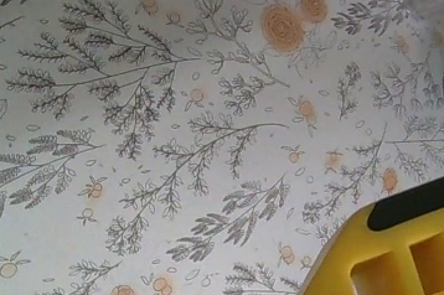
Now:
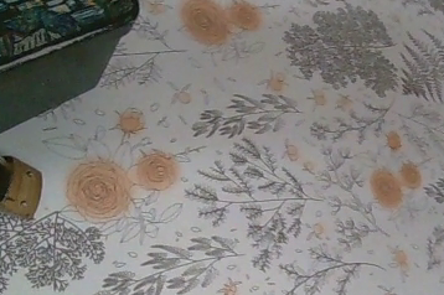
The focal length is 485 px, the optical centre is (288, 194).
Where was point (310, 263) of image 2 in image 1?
[193, 137]
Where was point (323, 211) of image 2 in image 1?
[201, 72]
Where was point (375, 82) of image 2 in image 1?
out of view
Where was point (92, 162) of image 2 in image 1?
out of view
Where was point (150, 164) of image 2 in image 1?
out of view
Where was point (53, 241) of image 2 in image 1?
out of view
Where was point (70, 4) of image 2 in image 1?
out of view
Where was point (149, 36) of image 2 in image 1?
out of view
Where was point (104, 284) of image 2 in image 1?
out of view
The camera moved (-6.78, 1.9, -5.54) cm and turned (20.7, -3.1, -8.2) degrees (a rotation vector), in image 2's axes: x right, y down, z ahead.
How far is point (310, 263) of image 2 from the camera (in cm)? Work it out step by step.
In image 1: (193, 137)
Lens distortion: small
Without the rotation = (193, 137) rotated by (-20.7, 3.1, 8.2) degrees = (215, 303)
Disparity in x = 215 − 310 = -95 px
Pixels from centre = 215 − 288 = -73 px
Depth = (focal length × move right − pixels from centre × move ahead) / disparity = (485 × (-6.78) − (-73) × (-5.54)) / (-95) = (-3288.3 − 404.42) / (-95) = -3692.72 / (-95) = 38.9 cm
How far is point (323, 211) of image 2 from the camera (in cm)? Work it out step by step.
In image 1: (201, 72)
Lens distortion: small
Without the rotation = (201, 72) rotated by (-20.7, 3.1, 8.2) degrees = (235, 241)
Disparity in x = 235 − 323 = -88 px
Pixels from centre = 235 − 288 = -53 px
Depth = (focal length × move right − pixels from centre × move ahead) / disparity = (485 × (-6.78) − (-53) × (-5.54)) / (-88) = (-3288.3 − 293.62) / (-88) = -3581.92 / (-88) = 40.7 cm
